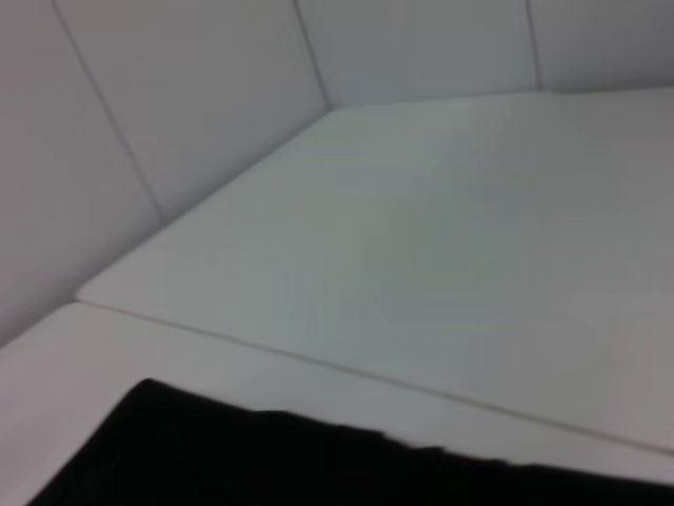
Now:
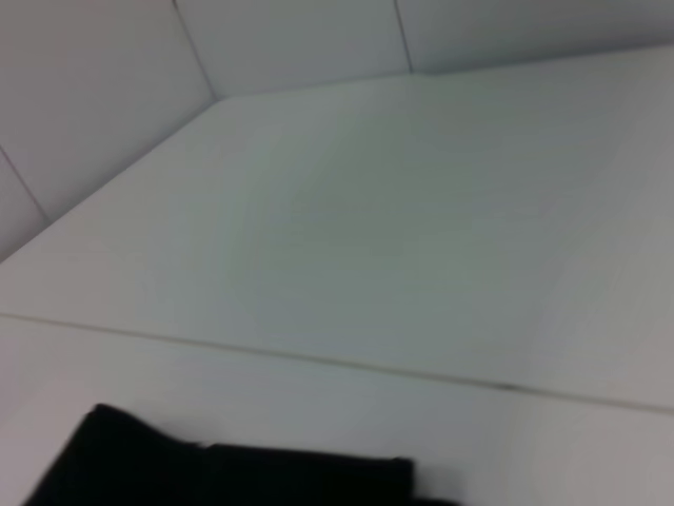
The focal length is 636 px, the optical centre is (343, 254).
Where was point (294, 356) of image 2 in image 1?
[419, 388]
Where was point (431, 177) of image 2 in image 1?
[566, 205]
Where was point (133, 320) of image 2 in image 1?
[248, 330]
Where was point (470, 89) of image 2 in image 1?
[607, 111]
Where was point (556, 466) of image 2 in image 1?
out of view
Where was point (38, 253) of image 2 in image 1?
[155, 251]
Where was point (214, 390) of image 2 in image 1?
[333, 415]
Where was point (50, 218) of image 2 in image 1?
[166, 217]
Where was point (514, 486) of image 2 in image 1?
out of view
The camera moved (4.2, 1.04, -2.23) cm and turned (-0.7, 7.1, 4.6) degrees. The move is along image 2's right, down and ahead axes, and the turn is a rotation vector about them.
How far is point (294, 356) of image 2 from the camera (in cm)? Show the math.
Same point in image 1: (419, 388)
Lens distortion: small
Corrected for the turn = (419, 388) rotated by (0.7, -7.1, -4.6) degrees = (350, 376)
Parallax in x = 350 - 294 = 56 px
Pixels from centre = 350 - 343 = 7 px
Depth = (focal length · move right - pixels from centre · move ahead) / parallax = (636 · 4.2 - 7 · (-2.23)) / 56 = (2671.2 - (-15.61)) / 56 = 2686.81 / 56 = 48.0 cm
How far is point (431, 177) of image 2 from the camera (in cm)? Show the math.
Same point in image 1: (566, 205)
Lens distortion: small
Corrected for the turn = (566, 205) rotated by (0.7, -7.1, -4.6) degrees = (476, 185)
Parallax in x = 476 - 431 = 45 px
Pixels from centre = 476 - 343 = 133 px
Depth = (focal length · move right - pixels from centre · move ahead) / parallax = (636 · 4.2 - 133 · (-2.23)) / 45 = (2671.2 - (-296.59)) / 45 = 2967.79 / 45 = 66.0 cm
